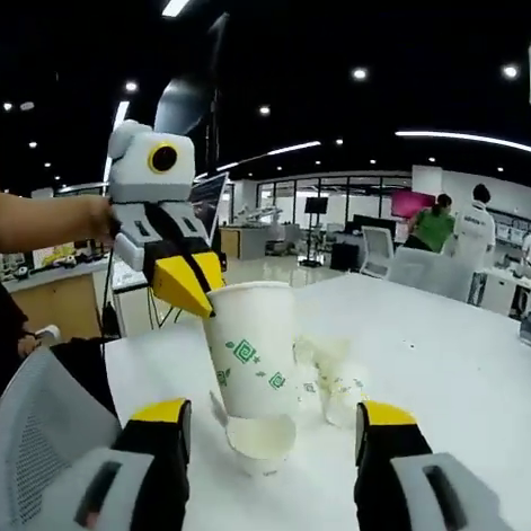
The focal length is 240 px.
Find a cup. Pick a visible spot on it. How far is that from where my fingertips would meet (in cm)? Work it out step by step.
Where the fingertips would meet: at (290, 385), depth ≈ 12.8 cm
Cup: at (249, 334), depth ≈ 14.2 cm
Ahead = object depth - fingertip depth = 14.2 - 12.8 = 1.4 cm
Right of the fingertips ≈ -2.4 cm
Down from the fingertips ≈ -2.8 cm
Distance = √(ahead² + right² + down²) = √(1.4² + (-2.4)² + (-2.8)²) = 3.9 cm
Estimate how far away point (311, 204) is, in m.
4.352
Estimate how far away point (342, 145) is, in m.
3.781
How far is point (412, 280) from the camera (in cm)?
102.3
